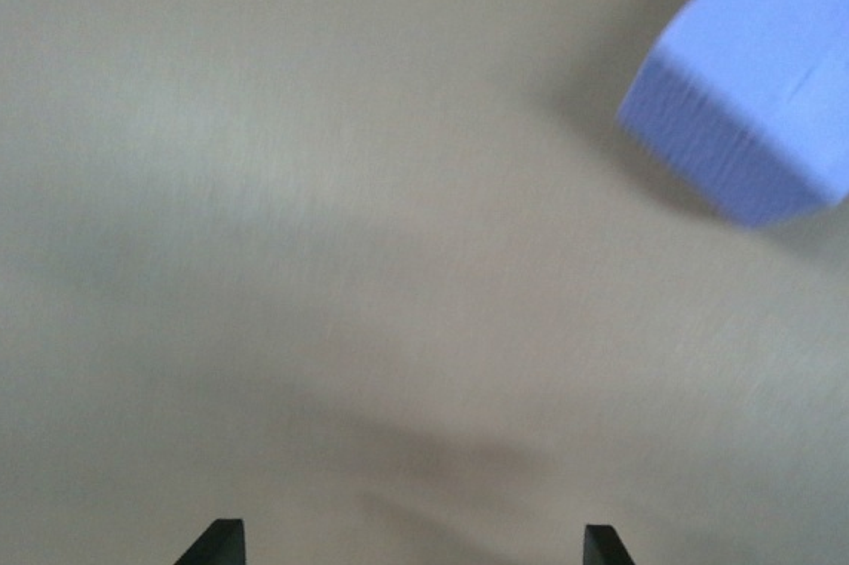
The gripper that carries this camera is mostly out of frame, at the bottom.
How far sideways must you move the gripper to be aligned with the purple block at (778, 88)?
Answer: 8.7 centimeters right
